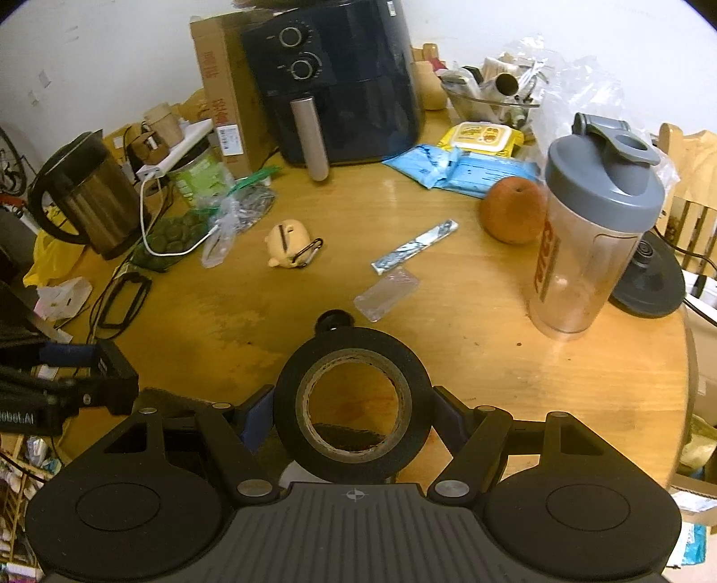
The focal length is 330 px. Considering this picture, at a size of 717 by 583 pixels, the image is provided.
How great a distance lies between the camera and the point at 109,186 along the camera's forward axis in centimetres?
50.4

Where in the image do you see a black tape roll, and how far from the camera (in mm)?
[353,406], 293 mm

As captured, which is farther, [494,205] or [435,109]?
[435,109]

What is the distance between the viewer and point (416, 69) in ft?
1.617

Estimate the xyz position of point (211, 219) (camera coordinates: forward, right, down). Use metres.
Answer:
(0.488, -0.227, -0.146)

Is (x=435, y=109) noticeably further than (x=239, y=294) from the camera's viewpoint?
Yes

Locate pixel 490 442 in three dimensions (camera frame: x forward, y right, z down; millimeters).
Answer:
(74, 34, 33)

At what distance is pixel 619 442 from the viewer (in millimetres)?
208

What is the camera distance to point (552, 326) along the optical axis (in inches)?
10.68

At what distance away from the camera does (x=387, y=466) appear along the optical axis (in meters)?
0.121

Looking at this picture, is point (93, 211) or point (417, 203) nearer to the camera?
point (417, 203)

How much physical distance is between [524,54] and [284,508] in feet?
2.397

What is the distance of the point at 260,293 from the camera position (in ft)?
1.312

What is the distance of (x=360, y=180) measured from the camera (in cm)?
49.8

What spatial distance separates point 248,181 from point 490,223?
0.385 m

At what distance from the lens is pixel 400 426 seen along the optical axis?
0.412 ft

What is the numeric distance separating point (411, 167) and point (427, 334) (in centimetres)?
28.0

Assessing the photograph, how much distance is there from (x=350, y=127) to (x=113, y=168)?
1.569 feet
